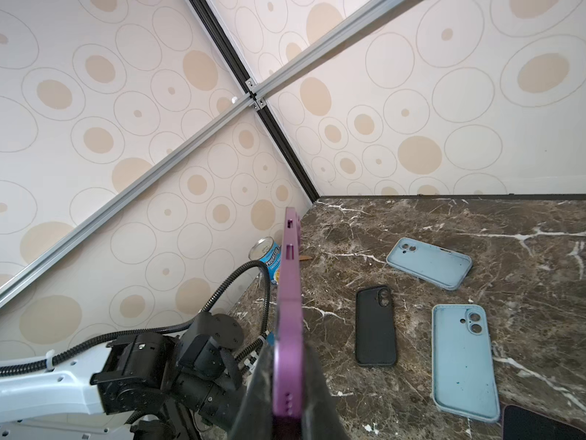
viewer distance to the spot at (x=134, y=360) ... 30 cm
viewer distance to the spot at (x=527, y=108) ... 44 cm
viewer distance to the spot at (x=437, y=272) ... 48 cm
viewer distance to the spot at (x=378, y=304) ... 50 cm
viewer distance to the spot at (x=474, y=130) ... 51 cm
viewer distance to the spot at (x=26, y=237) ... 52 cm
